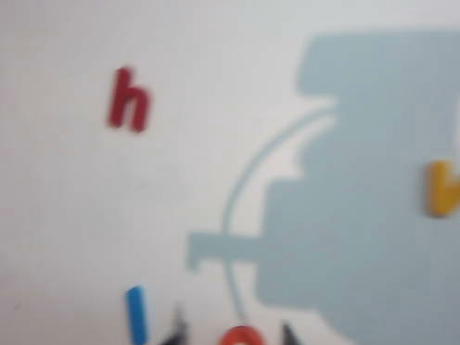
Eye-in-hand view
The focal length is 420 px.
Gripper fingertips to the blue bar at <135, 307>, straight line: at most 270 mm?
yep
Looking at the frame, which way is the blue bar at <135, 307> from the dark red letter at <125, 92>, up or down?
down
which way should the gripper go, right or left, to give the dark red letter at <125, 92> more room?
right
